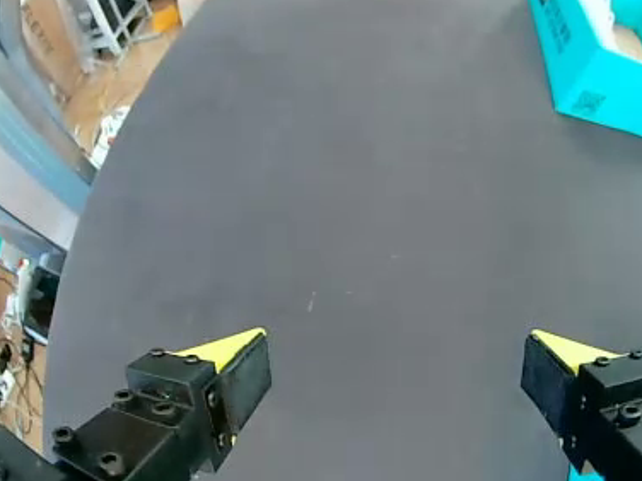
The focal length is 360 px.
The surface at (523, 413) sits 29.7 cm from the camera.
In this image, the depth of the surface at (543, 75) is roughly 44.1 cm.
The distance separating the surface at (579, 359) and the surface at (308, 260) is roughly 31.3 cm.
The depth at the surface at (308, 260) is 37.8 cm.
